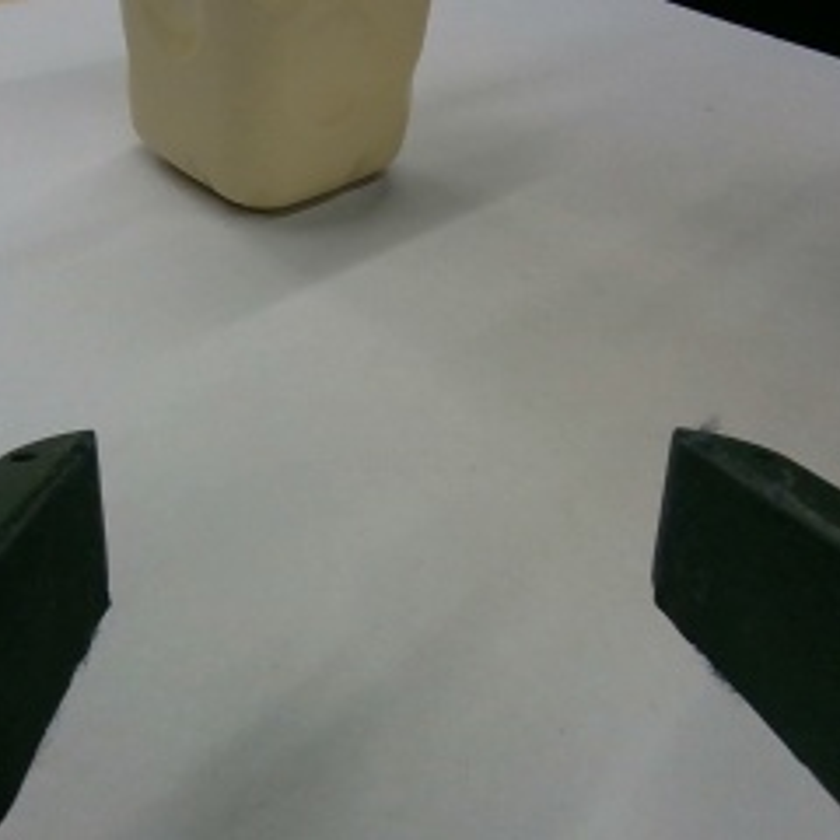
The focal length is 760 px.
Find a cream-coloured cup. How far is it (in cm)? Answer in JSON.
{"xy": [267, 78], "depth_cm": 22.5}
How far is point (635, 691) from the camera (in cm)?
15.2
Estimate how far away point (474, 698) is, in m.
0.148
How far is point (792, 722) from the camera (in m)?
0.077
